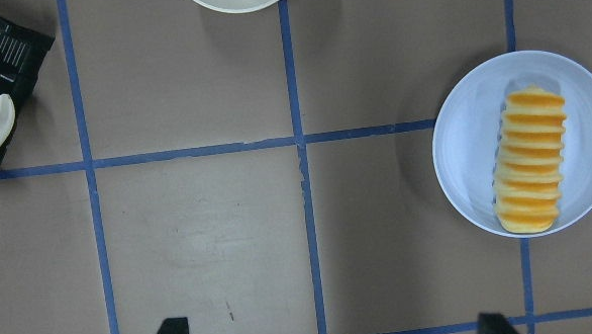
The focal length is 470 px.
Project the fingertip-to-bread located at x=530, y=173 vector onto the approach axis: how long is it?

Approximately 325 millimetres.

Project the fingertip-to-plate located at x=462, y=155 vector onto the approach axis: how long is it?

Approximately 368 millimetres.

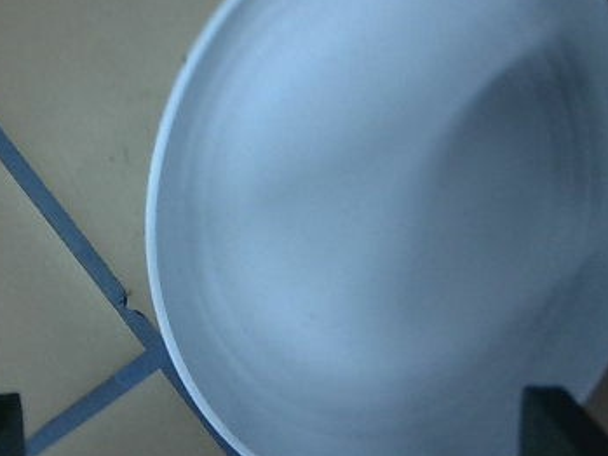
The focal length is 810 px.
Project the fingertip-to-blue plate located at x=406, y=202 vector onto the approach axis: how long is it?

Approximately 159 millimetres.

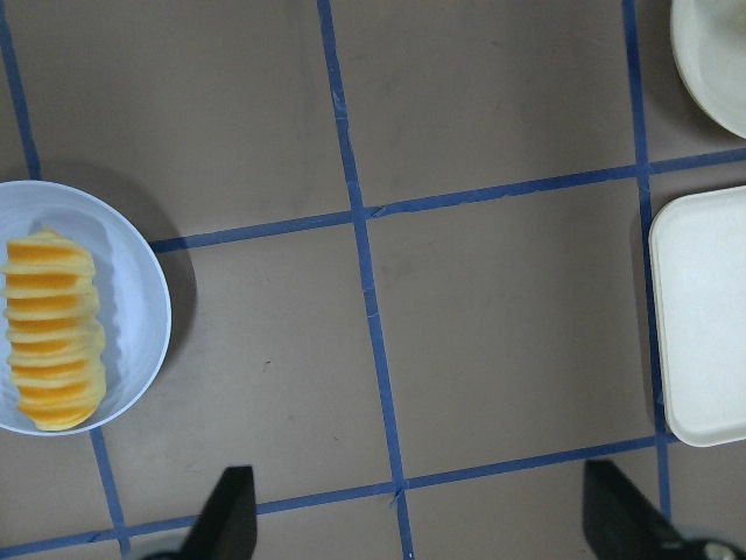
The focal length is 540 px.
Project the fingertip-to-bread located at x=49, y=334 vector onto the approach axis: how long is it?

Approximately 238 millimetres.

